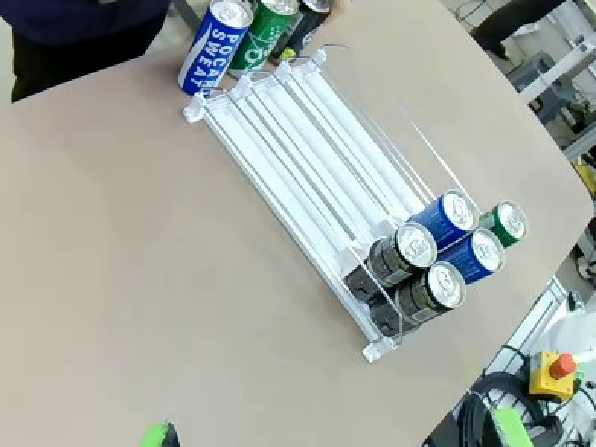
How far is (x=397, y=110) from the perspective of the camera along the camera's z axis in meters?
0.858

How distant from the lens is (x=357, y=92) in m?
0.832

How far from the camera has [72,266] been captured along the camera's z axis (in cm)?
52.4

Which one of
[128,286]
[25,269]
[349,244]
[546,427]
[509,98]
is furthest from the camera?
[509,98]

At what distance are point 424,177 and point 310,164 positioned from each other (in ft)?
0.661

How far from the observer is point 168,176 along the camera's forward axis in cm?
61.9

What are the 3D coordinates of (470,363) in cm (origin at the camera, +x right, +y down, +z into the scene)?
(23.3, 18.5, 70.1)

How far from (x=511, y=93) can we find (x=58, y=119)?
87.5 centimetres

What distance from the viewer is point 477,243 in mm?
591

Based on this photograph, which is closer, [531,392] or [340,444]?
[340,444]

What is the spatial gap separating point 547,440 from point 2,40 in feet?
6.285

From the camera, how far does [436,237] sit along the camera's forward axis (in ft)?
2.007

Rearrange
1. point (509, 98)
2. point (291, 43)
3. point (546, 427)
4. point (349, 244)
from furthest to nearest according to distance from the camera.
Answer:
point (509, 98) > point (546, 427) > point (291, 43) > point (349, 244)

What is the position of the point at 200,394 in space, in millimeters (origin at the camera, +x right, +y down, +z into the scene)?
(-97, 169, 525)

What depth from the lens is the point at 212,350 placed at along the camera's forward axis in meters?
0.552

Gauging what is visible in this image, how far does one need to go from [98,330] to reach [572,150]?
2031 millimetres

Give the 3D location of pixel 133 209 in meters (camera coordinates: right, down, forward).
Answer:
(-0.178, -0.017, 0.582)

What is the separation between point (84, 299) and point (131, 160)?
0.570 ft

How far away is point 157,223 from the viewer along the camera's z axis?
58.7 centimetres

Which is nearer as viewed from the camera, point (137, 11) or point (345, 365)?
point (345, 365)

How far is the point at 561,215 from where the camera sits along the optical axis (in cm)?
96.7

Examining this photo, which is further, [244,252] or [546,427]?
[546,427]

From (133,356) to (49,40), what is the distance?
0.599 m
